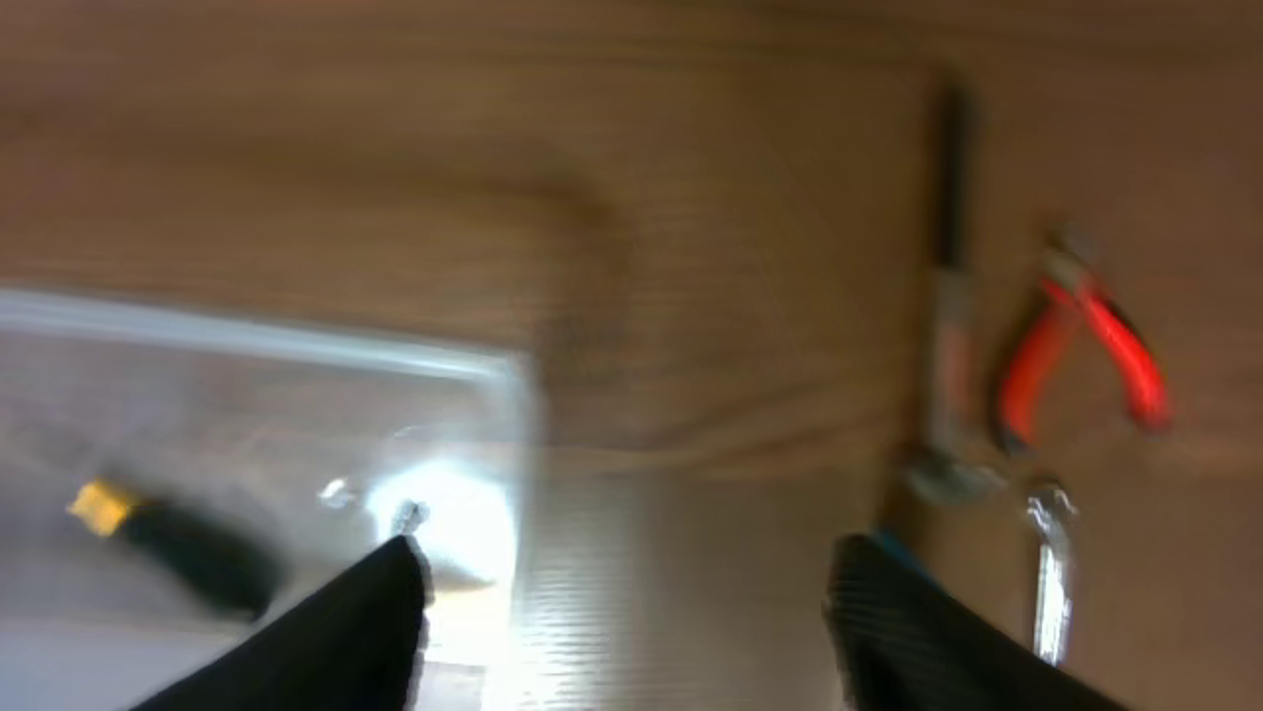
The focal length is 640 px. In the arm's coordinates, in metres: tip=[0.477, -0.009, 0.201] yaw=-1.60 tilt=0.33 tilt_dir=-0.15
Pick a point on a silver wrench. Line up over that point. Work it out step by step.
Silver wrench: pixel (1050, 510)
Going straight down, the gripper lands at: (610, 383)
Gap right in the image ≈ 0.217 m
Gap up in the image ≈ -0.063 m
Image right, in the arm's axes = (cos(yaw), sin(yaw)) = (cos(-1.60), sin(-1.60)) = (-0.029, -1.000)
Image up, in the arm's axes = (-sin(yaw), cos(yaw)) = (1.000, -0.029)
Move = gap right * image right + gap up * image up = 0.217 * (-0.029, -1.000) + (-0.063) * (1.000, -0.029) = (-0.069, -0.215) m
New position = tip + move = (0.477, -0.009) + (-0.069, -0.215) = (0.408, -0.224) m
Length of the move = sqrt((-0.069)^2 + (-0.215)^2) = 0.226 m
Lined up before the move (within 0.02 m)? 0.226 >= 0.02, so no
